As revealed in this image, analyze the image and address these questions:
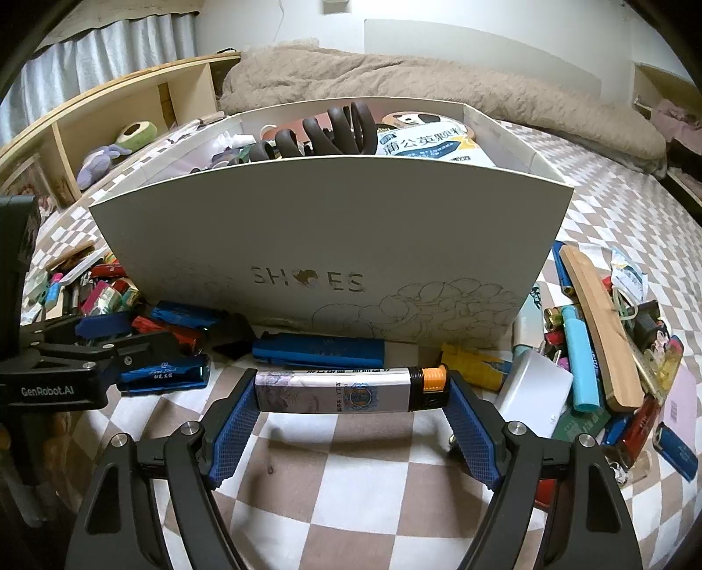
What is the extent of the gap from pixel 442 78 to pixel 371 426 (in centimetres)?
103.3

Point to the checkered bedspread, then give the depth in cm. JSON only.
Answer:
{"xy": [351, 491], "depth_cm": 10.4}

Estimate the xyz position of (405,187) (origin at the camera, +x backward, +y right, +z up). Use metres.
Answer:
(-0.093, 0.019, 0.042)

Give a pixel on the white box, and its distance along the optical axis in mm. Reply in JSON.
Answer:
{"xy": [329, 237], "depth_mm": 117}

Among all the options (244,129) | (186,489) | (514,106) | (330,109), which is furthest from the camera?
(514,106)

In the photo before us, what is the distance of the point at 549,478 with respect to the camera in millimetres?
53

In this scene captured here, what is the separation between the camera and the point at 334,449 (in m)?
0.119

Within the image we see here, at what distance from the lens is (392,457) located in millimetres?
115

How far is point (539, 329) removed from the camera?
153mm

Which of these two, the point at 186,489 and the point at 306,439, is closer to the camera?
the point at 186,489

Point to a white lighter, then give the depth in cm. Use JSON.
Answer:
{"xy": [338, 390], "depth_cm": 9.6}

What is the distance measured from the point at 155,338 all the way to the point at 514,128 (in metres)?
0.982

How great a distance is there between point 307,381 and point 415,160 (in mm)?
89

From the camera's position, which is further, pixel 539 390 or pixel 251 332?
pixel 251 332

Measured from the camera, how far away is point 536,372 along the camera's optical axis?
11.1cm

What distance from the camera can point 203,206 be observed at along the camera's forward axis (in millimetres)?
112

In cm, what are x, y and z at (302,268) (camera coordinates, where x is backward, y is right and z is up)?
(-13.5, -2.6, 1.7)

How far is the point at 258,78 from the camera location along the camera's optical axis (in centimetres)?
71.1

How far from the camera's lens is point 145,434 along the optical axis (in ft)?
0.378

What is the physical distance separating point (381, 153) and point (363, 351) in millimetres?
120
